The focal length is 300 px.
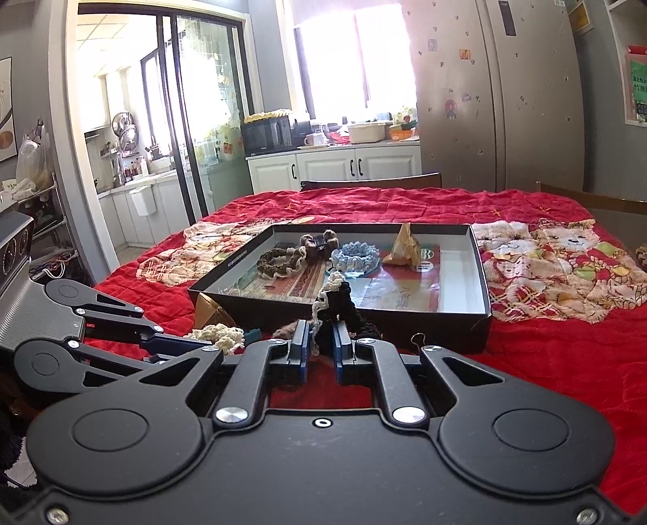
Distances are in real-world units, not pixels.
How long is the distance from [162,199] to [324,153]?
1720 millimetres

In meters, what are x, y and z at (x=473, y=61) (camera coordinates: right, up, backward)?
(0.739, 0.937, -1.103)

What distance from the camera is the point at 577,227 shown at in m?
0.40

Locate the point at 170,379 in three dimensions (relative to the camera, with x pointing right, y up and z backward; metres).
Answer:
(-0.042, -0.035, -0.070)

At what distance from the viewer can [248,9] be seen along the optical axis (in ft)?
6.72

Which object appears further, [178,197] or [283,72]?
[178,197]

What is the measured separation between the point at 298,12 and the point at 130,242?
129.64 inches

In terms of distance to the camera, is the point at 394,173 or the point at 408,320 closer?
the point at 408,320

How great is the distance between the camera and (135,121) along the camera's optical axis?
3260 millimetres

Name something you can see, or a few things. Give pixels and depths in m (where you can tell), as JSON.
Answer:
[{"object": "brown scrunchie", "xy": [279, 261]}, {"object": "paper pyramid packet", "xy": [404, 246], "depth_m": 0.371}, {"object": "blue scrunchie", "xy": [356, 257], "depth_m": 0.378}]

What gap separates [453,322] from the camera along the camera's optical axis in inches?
8.90

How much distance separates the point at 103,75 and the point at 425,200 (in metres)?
4.50

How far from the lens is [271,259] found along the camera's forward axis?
441 millimetres

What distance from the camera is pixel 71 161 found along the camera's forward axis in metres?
1.07

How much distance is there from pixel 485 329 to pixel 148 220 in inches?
134.18

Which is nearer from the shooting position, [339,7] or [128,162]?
[339,7]

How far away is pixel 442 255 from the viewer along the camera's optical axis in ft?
1.29

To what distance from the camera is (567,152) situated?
3.500 ft
